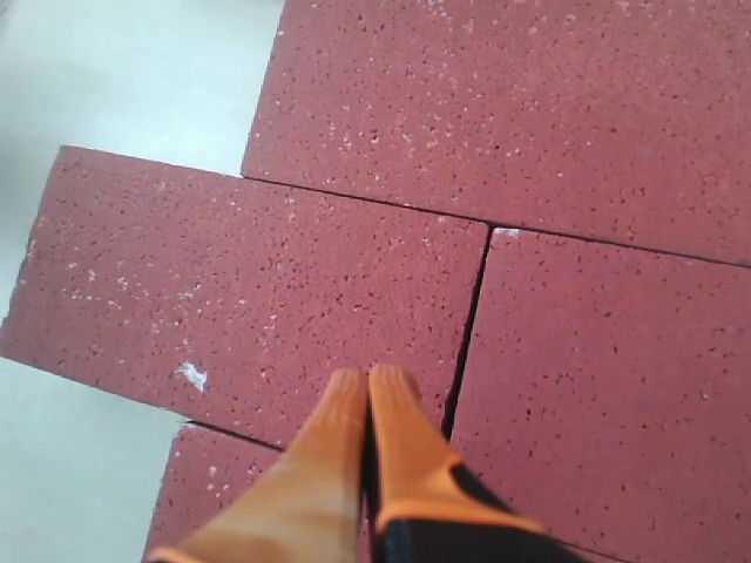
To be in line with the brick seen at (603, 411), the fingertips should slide 9.3 cm to the right.
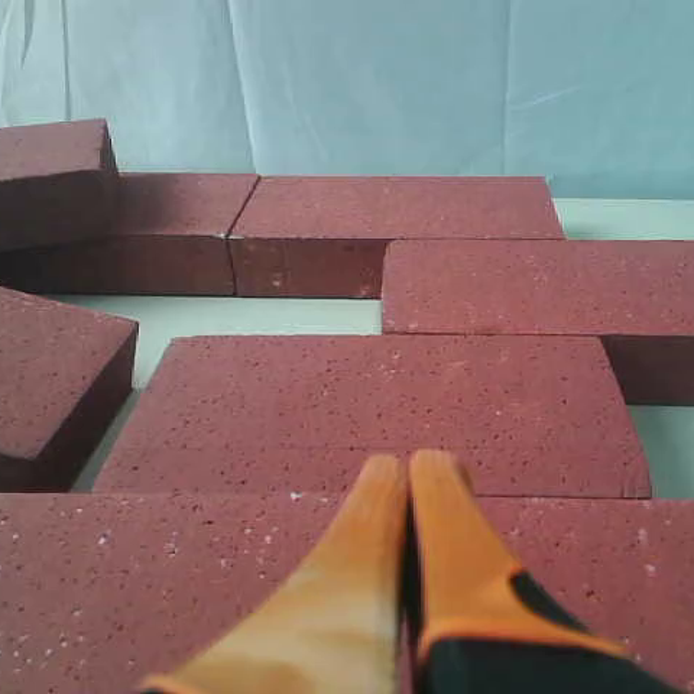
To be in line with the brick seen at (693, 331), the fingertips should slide 15.9 cm to the right.
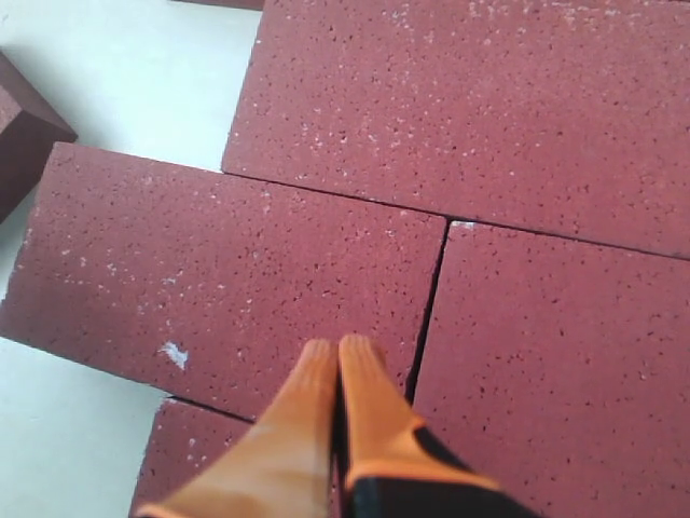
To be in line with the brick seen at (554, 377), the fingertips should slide 9.3 cm to the right.
